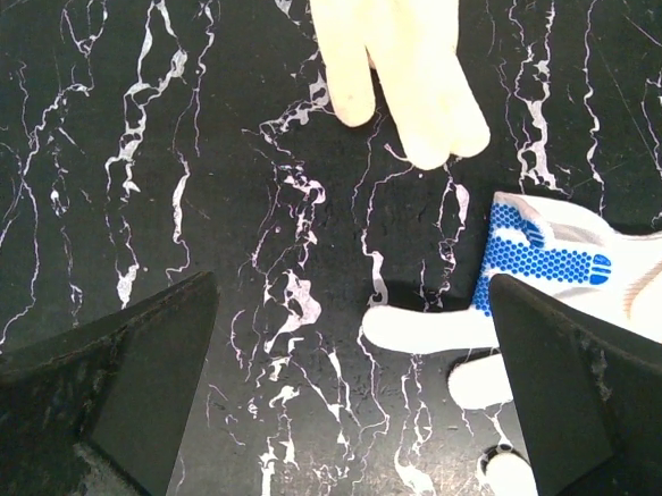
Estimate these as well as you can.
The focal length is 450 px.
Input: Straight-line distance, gripper fingertips to the glove near (384, 7) (inches)?
Output: around 8.9 in
